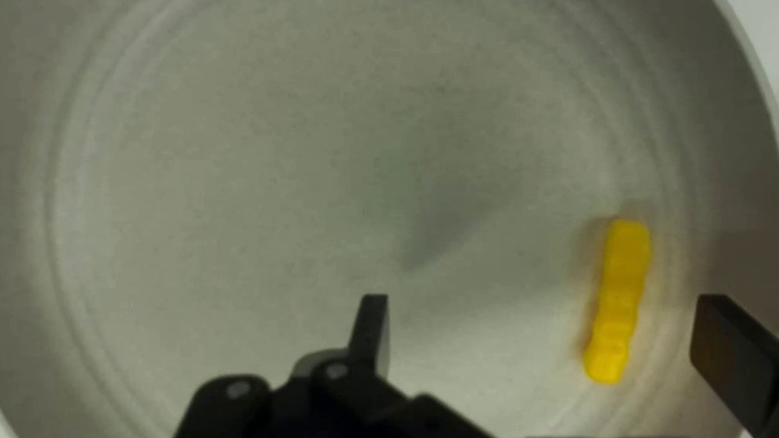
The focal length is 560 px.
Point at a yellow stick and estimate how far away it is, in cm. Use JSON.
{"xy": [618, 302], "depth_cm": 17.8}
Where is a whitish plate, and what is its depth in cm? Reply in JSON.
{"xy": [242, 156], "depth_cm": 19.0}
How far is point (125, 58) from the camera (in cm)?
18.2
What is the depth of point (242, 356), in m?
0.21
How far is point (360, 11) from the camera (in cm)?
17.4
